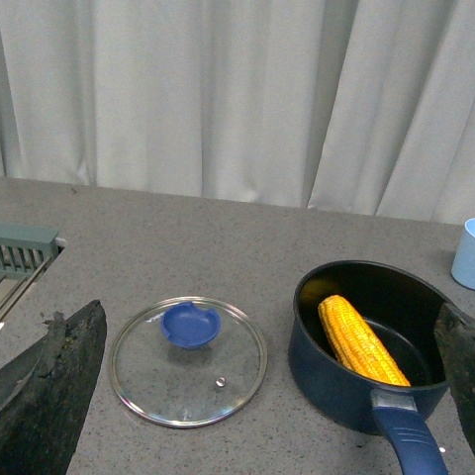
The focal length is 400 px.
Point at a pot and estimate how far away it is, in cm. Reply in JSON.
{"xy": [397, 302], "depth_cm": 45.1}
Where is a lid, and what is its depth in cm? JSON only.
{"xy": [195, 385], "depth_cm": 39.9}
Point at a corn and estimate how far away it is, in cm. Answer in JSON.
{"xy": [353, 340], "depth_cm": 38.6}
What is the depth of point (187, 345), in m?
0.376
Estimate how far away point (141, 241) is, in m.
0.611
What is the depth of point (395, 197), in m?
0.692
